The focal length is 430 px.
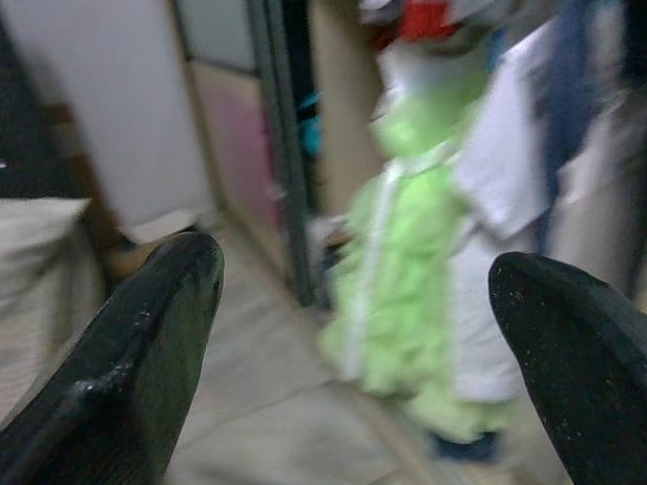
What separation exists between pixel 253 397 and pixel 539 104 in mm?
825

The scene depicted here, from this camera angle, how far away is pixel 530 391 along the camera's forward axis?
87mm

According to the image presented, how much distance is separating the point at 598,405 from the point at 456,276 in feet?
1.723

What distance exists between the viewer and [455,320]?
0.584 meters

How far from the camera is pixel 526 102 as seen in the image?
0.444 m

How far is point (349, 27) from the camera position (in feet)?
2.596

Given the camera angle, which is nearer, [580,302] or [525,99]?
[580,302]

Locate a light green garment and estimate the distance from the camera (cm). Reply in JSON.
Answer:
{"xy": [412, 271], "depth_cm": 70.8}

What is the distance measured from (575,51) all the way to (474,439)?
0.549 meters

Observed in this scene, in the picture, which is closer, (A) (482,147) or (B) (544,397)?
(B) (544,397)

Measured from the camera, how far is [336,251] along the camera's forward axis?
3.125 ft

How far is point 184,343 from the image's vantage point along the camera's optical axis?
0.252 feet

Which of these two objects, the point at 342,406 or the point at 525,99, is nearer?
the point at 525,99

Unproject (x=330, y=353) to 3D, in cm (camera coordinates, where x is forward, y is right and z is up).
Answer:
(85.1, 1.4, -21.9)

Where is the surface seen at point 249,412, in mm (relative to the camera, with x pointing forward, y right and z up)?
(945, -162, -372)

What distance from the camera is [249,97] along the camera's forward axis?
0.948 meters

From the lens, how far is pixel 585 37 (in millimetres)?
379

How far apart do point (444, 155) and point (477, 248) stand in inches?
7.33
